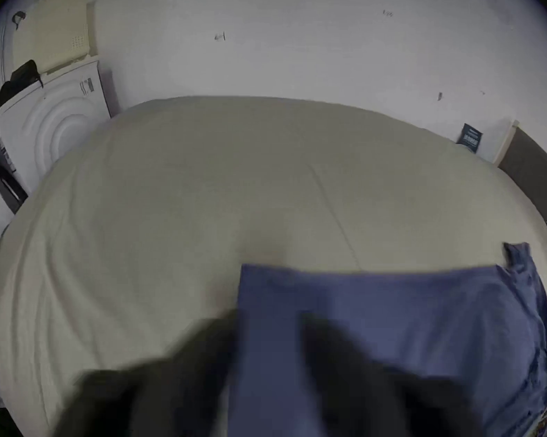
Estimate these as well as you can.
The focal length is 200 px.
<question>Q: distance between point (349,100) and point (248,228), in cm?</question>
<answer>66.6cm.</answer>
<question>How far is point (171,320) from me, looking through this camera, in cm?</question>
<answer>13.0cm.</answer>
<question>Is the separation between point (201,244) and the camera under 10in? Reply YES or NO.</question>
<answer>YES.</answer>
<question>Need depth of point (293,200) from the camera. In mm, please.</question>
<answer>217mm.</answer>
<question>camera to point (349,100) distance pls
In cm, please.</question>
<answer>59.5cm.</answer>
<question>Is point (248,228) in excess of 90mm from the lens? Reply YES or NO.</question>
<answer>YES.</answer>
